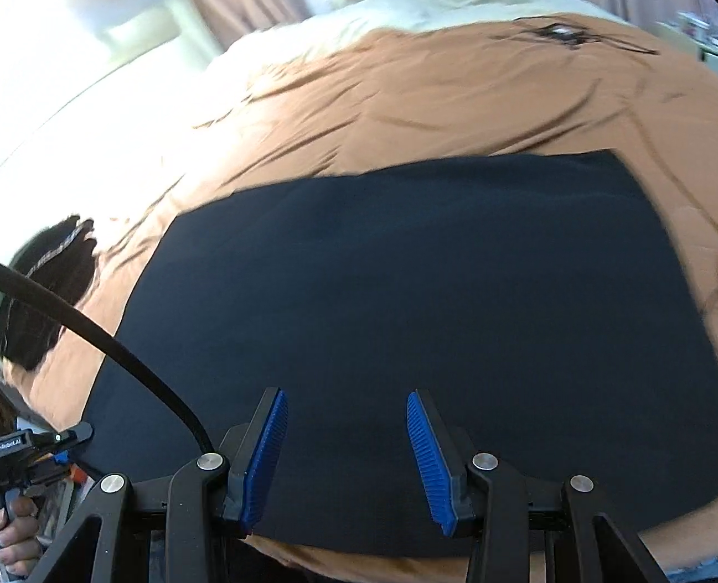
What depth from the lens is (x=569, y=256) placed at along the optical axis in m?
0.207

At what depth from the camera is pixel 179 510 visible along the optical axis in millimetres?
53

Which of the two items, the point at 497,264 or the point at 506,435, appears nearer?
the point at 506,435

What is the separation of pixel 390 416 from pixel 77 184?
3.128ft

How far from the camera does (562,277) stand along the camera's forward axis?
20.1 centimetres

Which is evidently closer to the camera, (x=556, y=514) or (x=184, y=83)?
(x=556, y=514)

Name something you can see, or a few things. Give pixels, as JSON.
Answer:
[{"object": "dark navy pants", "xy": [434, 291]}]

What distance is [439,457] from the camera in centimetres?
7.9

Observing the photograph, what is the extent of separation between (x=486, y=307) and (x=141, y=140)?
1.099 m

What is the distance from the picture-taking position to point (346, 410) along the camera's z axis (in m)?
0.202

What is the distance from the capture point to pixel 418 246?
0.851 ft

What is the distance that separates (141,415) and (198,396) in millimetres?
85

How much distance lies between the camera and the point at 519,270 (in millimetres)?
217

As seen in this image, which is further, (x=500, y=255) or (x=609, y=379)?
(x=500, y=255)

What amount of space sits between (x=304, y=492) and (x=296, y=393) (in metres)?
0.067

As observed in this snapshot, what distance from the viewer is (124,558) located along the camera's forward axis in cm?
4.1

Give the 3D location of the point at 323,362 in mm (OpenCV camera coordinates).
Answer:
(-24, 47, 228)

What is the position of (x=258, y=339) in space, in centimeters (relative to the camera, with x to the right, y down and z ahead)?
(-7.8, 3.7, 26.1)
